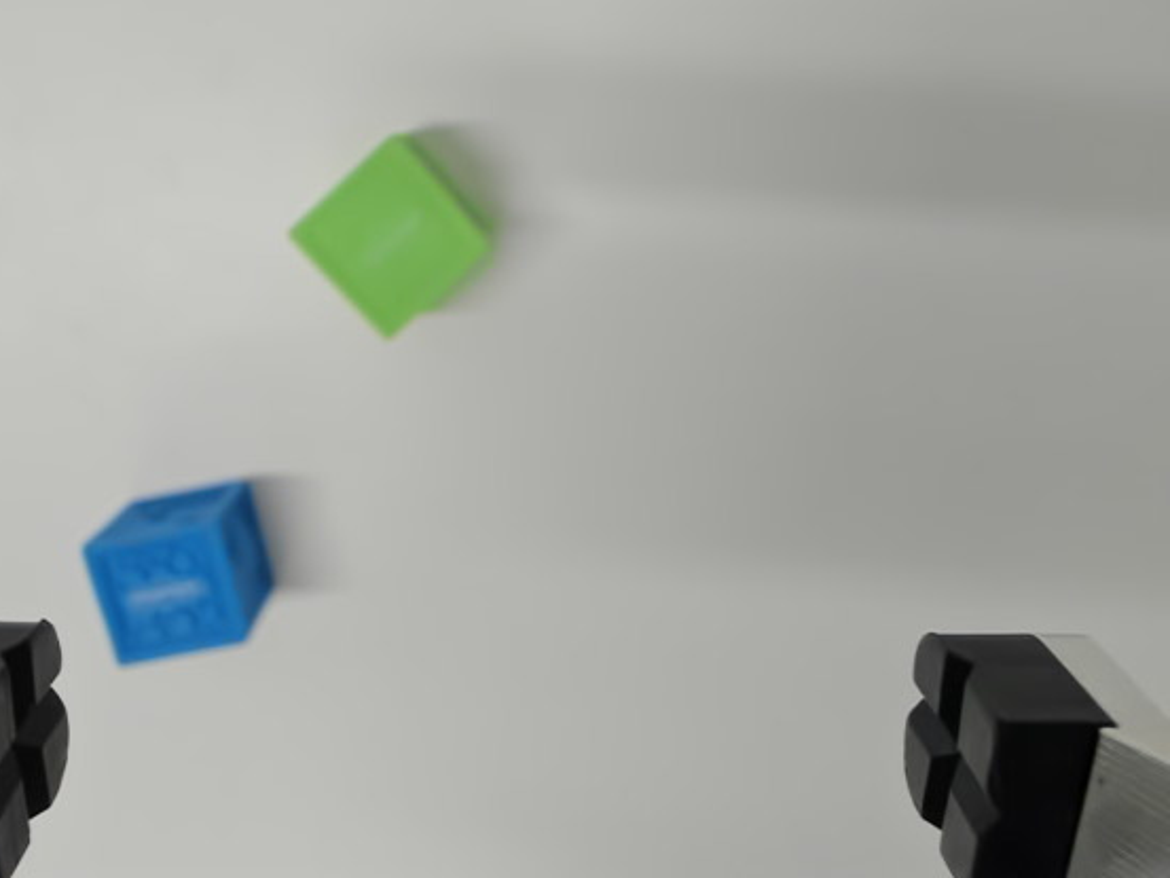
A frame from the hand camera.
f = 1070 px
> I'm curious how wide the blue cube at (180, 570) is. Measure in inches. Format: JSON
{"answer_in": 2.8}
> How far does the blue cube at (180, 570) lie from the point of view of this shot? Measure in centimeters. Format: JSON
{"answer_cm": 42.4}
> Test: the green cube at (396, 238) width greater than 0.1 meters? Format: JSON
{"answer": false}
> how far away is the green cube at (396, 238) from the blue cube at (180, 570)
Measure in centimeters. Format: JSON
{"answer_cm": 15.8}
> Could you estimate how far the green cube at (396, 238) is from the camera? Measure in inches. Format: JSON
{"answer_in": 15.5}
